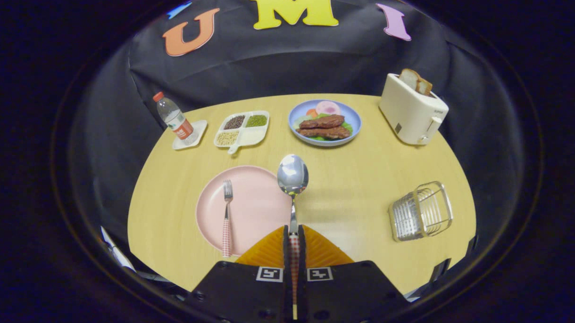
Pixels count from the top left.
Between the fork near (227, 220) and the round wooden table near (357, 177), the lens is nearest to the fork.
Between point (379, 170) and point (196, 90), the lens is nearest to point (379, 170).
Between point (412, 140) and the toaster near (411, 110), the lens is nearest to the toaster near (411, 110).
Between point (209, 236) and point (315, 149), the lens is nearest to point (209, 236).
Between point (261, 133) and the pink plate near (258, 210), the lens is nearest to the pink plate near (258, 210).
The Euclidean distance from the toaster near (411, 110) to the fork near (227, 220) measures 20 inches.
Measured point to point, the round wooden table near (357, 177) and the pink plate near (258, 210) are 9 inches apart.
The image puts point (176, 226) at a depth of 11 inches.
